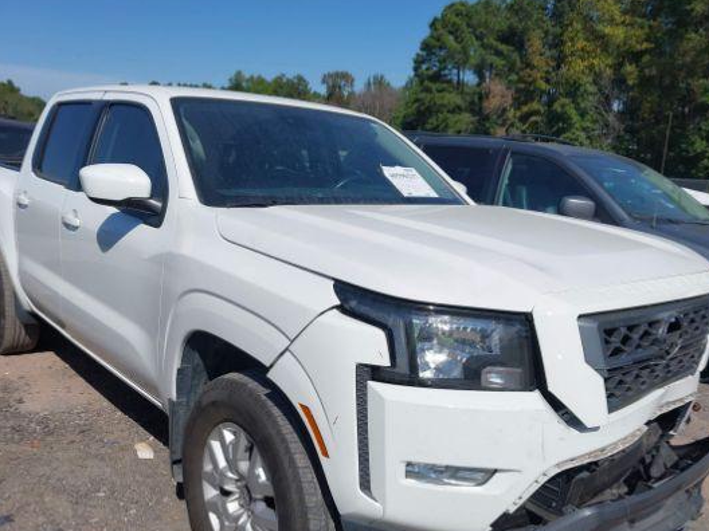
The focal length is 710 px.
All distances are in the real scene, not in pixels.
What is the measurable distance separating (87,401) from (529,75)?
5430 cm

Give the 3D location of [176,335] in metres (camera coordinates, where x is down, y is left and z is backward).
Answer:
(0.28, 0.71, -2.81)

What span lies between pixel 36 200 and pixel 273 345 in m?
2.62

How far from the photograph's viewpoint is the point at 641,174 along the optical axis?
21.3 ft

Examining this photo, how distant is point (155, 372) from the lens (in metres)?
3.05

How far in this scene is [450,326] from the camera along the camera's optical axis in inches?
79.8

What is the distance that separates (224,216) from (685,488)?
6.26 ft

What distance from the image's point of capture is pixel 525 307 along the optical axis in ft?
6.59

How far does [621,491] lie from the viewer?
2.46 metres

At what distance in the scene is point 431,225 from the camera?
2751mm

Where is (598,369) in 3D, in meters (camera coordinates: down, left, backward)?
(0.30, -0.70, -2.06)

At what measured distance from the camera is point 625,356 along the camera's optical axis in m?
2.19

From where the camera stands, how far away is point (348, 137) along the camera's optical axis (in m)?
3.78

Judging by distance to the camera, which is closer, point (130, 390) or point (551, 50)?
point (130, 390)

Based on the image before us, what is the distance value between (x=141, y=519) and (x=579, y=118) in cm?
4410

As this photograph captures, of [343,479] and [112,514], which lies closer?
[343,479]

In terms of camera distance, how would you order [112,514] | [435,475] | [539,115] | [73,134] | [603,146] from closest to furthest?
[435,475] < [112,514] < [73,134] < [603,146] < [539,115]

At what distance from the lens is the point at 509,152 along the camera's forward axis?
6.51m

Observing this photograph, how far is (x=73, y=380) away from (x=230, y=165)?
255 cm

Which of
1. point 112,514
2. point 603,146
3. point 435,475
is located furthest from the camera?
point 603,146

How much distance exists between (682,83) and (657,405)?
39.7 metres

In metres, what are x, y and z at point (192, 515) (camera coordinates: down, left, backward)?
(0.98, 0.64, -2.76)

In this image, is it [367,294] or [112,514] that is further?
[112,514]
